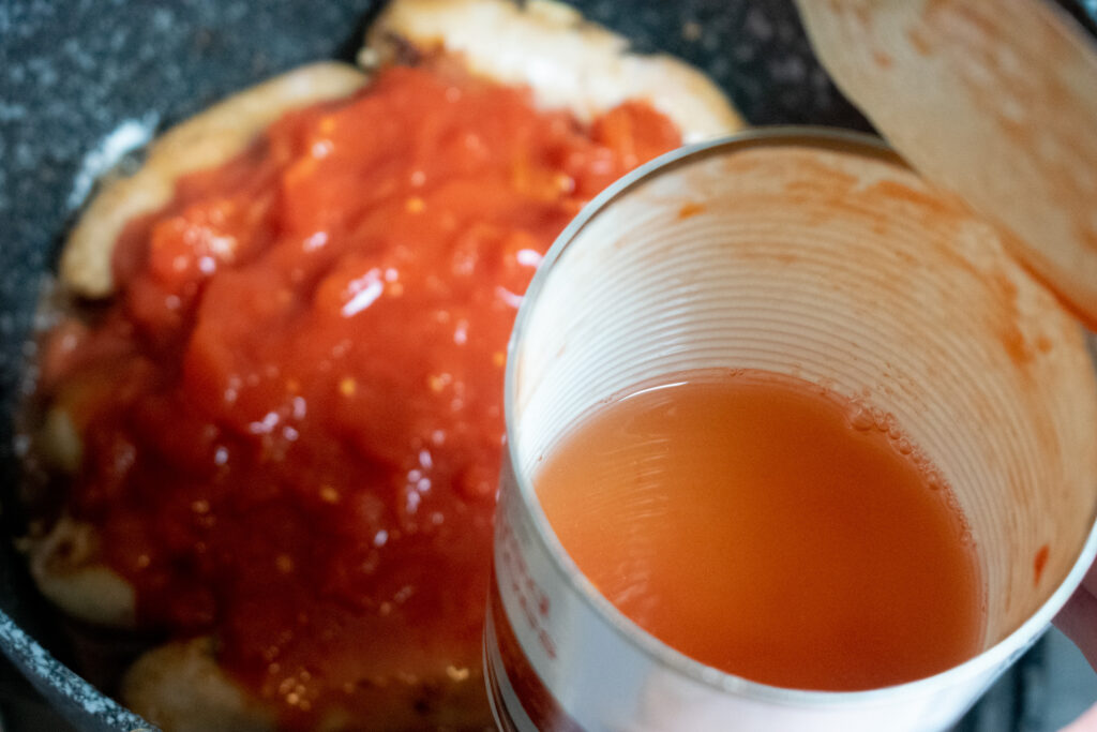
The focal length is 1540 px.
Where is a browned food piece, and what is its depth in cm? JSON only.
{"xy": [190, 158], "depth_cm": 37.6}
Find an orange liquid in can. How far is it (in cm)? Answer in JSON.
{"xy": [769, 533], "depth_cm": 24.1}
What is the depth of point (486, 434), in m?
0.315
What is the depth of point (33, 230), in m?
0.371
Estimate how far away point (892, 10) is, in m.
0.221
